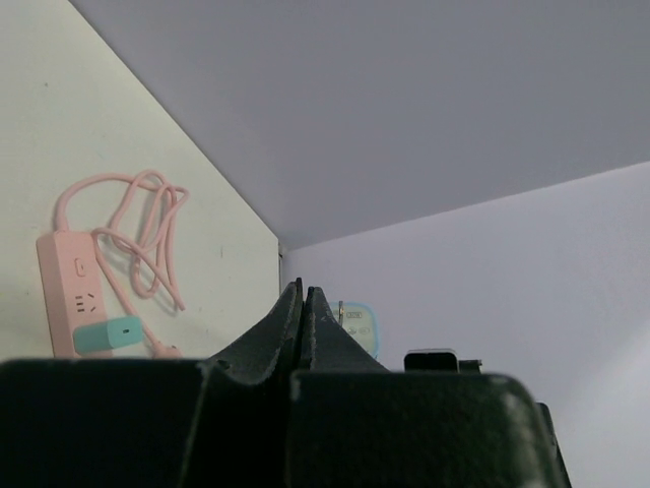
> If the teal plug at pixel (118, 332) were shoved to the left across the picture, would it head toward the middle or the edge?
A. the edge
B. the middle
A
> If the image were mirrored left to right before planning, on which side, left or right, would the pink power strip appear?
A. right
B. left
A
